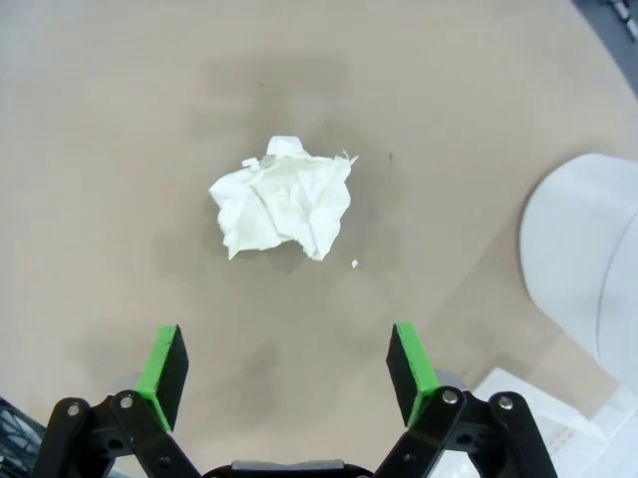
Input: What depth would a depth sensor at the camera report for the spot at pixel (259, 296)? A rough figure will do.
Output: 9 inches
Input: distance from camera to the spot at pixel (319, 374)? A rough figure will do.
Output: 10 inches
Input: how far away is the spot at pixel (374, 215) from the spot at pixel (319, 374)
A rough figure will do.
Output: 5 inches
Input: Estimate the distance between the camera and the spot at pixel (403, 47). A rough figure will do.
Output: 8 inches
